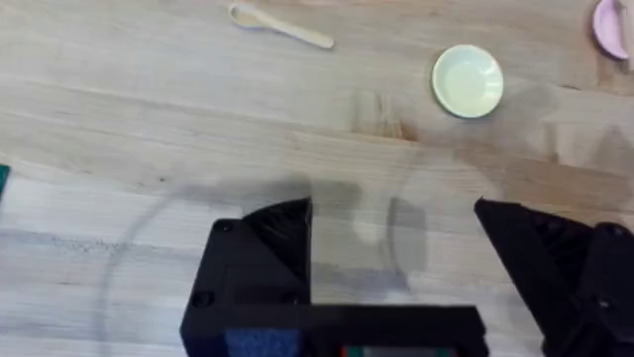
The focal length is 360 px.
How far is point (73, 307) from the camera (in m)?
0.326
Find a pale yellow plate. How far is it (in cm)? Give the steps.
Location: (468, 78)
Edge pixels: (467, 45), (467, 117)
Size in the image = 117 - 45 = 72 px
Actual size ~ 8.0 cm
Depth = focal length * actual size / size in the image = 360 * 8.0 / 72 = 40.0 cm
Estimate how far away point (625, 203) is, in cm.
40.9
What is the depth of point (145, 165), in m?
0.344
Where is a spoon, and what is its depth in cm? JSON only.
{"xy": [250, 18], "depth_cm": 36.9}
